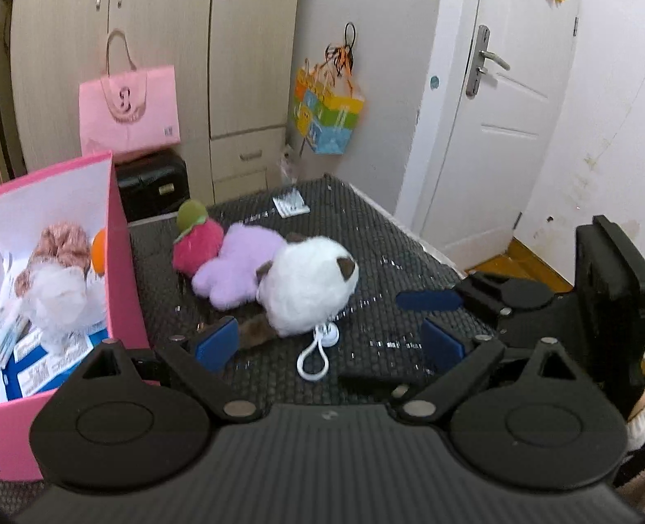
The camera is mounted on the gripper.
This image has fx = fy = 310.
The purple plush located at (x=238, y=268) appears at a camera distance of 0.268 meters.
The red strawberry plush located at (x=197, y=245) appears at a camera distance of 0.274 meters.
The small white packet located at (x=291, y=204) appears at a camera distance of 0.403 meters.
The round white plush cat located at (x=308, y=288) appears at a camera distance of 0.229 meters.
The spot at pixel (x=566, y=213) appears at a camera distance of 1.152 meters.
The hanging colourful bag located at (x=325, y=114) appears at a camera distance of 0.799 meters.
